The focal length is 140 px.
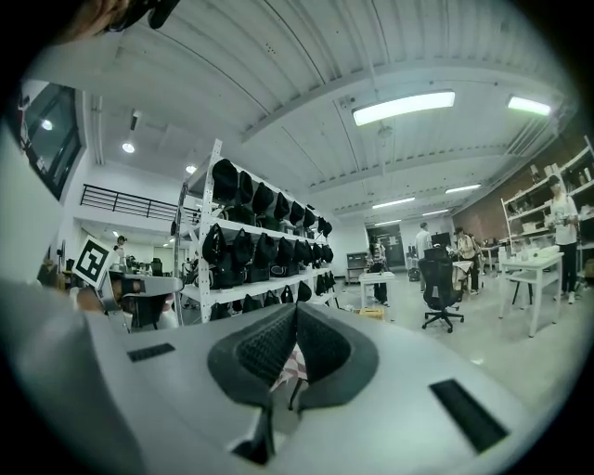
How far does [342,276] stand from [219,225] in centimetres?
466.4

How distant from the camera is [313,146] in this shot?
1.973 m

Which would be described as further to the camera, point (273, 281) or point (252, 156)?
point (252, 156)

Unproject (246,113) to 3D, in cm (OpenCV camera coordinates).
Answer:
(-59.2, -144.8, 130.3)

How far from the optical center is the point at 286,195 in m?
1.396

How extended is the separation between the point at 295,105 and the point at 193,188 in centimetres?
132.3

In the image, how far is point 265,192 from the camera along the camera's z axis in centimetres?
98.8

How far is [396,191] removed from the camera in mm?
3436

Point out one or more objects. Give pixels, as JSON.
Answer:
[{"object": "checked cloth", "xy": [291, 365]}]

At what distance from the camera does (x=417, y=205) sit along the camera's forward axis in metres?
3.753

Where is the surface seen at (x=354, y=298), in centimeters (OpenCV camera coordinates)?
(152.9, 167.0, 336.6)

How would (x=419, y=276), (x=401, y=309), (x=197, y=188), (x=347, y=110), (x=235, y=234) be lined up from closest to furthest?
(x=235, y=234), (x=197, y=188), (x=347, y=110), (x=401, y=309), (x=419, y=276)

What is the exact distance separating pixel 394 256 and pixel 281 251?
4.678m

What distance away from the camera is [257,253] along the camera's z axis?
93.3 cm

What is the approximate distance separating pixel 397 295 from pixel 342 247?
2.312 metres

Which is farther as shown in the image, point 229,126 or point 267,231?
point 229,126

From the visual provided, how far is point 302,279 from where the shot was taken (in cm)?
139.5

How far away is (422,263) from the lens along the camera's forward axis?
156.1 cm
